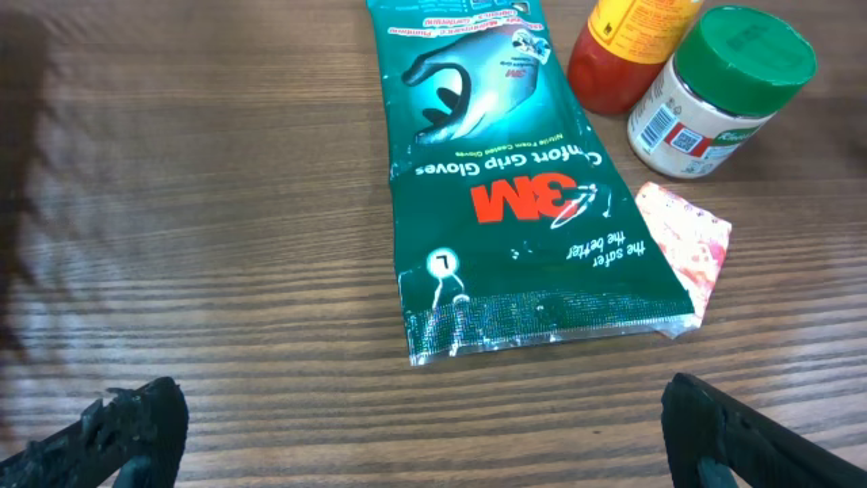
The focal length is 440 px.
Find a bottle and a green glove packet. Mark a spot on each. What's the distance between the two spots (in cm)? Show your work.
Bottle: at (741, 65), depth ≈ 23.0 cm
Green glove packet: at (531, 265), depth ≈ 22.0 cm
Offset across the image ≈ 15.4 cm
Depth offset = 23.0 - 22.0 = 1.0 cm
Total distance = √(offset across the image² + depth offset²) = √(15.4² + 1.0²) = 15.4 cm
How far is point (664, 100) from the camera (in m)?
0.268
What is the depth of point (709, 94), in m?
0.244
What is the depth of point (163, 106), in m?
0.279
